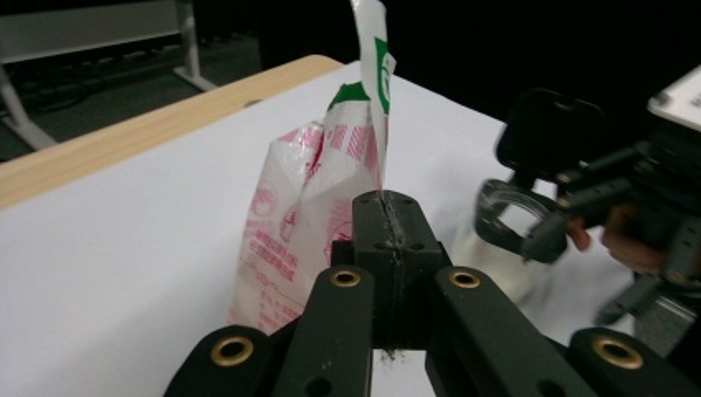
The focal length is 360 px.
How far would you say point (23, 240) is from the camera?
296mm

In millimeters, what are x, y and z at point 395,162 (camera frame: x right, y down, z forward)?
(59, -47, 470)

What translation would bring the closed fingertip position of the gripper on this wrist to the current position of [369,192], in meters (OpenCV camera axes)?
(-0.003, -0.010, 0.022)

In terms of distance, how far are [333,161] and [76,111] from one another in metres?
1.849

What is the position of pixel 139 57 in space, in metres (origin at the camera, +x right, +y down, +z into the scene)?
(-1.162, -0.779, 1.961)

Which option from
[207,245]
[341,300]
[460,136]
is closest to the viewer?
[341,300]

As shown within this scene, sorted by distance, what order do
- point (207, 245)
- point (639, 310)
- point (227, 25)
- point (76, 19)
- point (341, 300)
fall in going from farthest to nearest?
point (227, 25) > point (76, 19) > point (207, 245) > point (639, 310) > point (341, 300)

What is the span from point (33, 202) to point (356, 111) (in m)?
0.346

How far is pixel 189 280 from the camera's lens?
0.297 m

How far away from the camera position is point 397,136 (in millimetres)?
517

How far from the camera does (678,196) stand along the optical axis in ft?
0.731

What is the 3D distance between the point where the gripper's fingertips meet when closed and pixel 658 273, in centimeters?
19.5

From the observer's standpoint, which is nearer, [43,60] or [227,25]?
[43,60]

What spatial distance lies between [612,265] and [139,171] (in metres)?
0.526

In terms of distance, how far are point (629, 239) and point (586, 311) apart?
10.6 centimetres

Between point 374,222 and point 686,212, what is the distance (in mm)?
233

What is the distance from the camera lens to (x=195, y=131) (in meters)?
0.445

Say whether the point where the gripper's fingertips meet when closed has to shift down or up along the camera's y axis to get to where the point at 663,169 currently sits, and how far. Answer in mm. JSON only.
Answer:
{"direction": "up", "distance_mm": 26}

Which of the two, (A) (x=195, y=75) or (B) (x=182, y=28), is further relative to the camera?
(A) (x=195, y=75)

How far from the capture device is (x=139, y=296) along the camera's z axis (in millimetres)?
279

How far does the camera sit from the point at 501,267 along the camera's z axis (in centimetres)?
29.8

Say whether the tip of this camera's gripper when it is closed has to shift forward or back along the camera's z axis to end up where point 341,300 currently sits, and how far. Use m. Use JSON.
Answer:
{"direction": "back", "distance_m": 0.047}

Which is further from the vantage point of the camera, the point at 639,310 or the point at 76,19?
the point at 76,19

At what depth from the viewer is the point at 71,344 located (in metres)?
0.245

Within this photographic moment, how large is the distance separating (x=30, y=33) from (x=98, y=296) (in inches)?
62.47

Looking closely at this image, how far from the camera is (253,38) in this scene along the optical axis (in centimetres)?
243.2

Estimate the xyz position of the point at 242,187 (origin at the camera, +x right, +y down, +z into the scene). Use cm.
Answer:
(-11.7, -1.2, 38.7)
